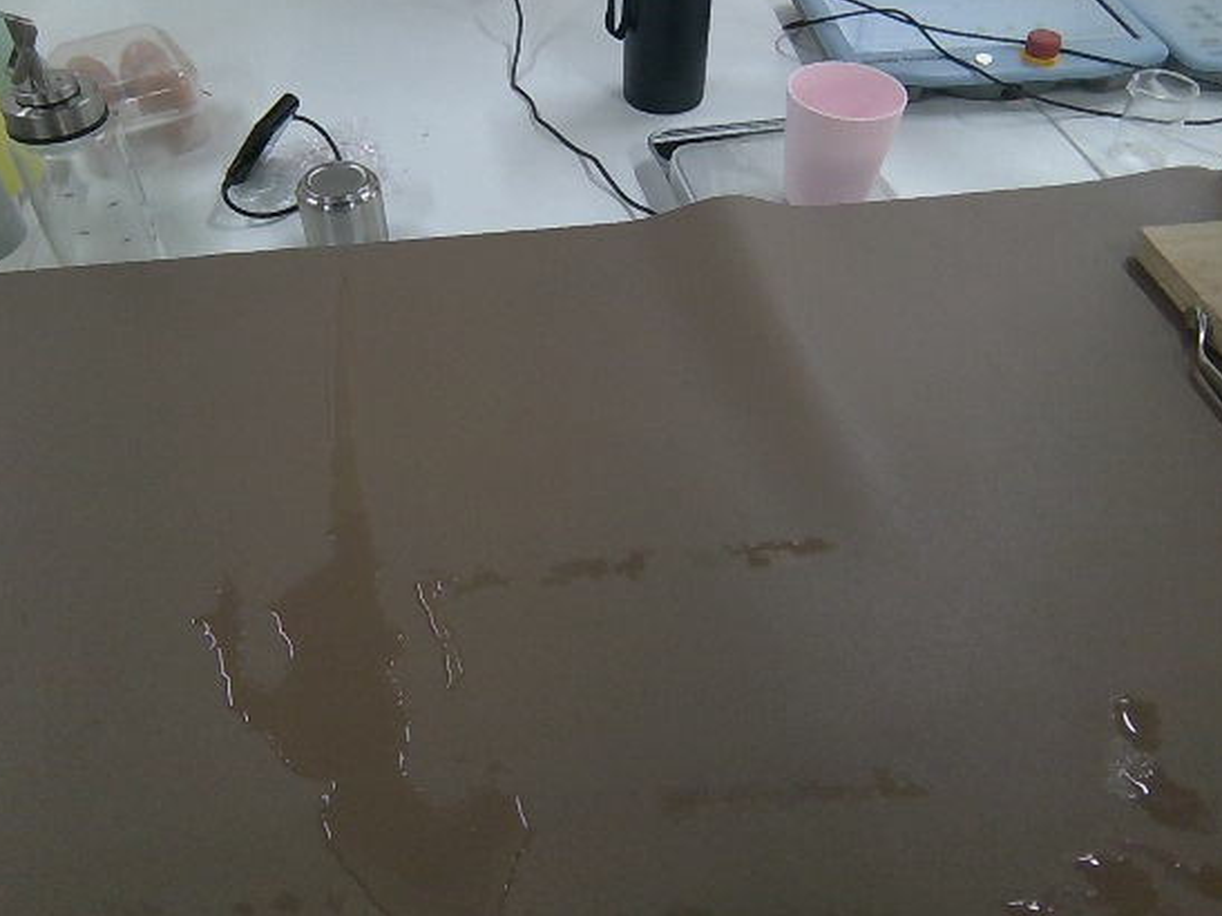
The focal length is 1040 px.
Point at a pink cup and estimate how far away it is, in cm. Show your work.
Position in the image: (843, 106)
Edges: (785, 134), (892, 134)
Span in pixels = 892 - 785 = 107 px
True span ≈ 6.7 cm
Depth = focal length × true span / span in pixels = 1040 × 6.7 / 107 = 65.1 cm
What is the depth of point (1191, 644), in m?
0.393
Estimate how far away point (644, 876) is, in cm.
32.9
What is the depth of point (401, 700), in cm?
37.2
